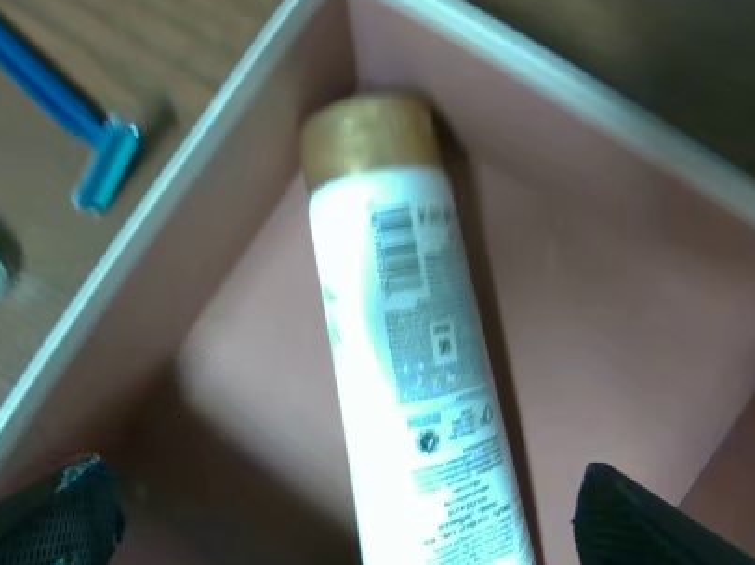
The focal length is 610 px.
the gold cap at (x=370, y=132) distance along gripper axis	127 mm
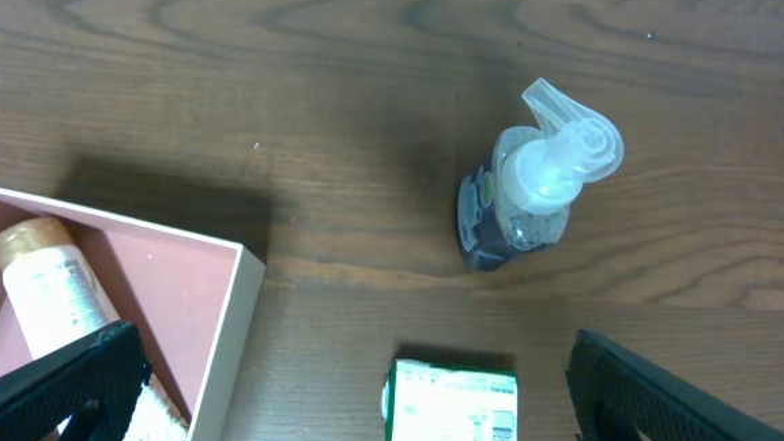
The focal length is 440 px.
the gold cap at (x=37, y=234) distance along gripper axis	198 mm
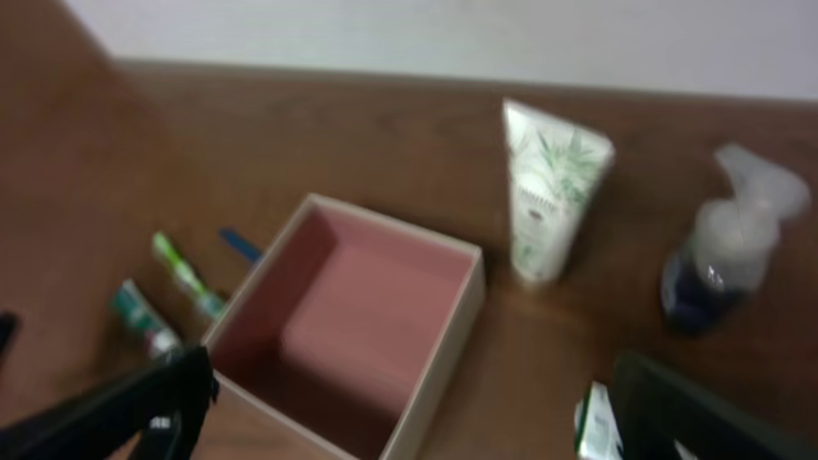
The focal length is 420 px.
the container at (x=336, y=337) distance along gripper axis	277 mm
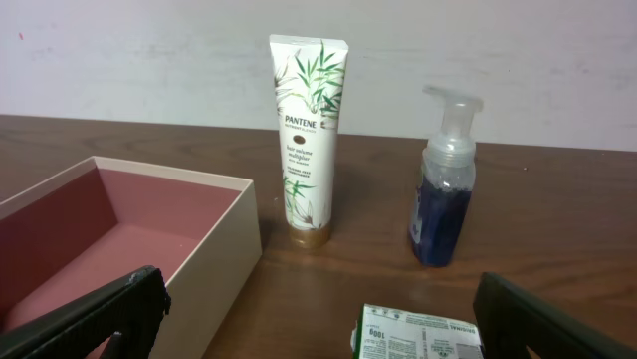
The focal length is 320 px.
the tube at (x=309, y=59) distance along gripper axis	213 mm
